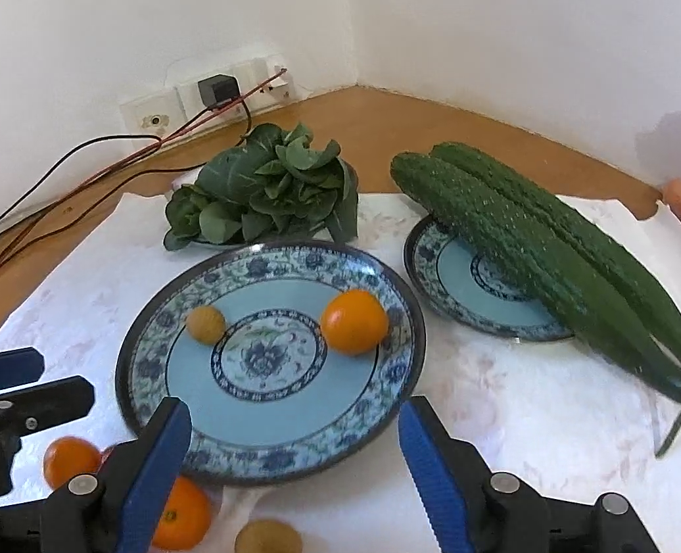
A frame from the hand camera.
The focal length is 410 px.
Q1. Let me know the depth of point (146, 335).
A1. 231 millimeters.

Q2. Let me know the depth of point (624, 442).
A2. 157 millimeters.

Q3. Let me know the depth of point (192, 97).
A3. 540 millimeters.

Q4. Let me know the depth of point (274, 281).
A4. 270 millimeters.

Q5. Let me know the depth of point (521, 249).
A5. 209 millimeters.

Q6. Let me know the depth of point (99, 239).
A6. 366 millimeters.

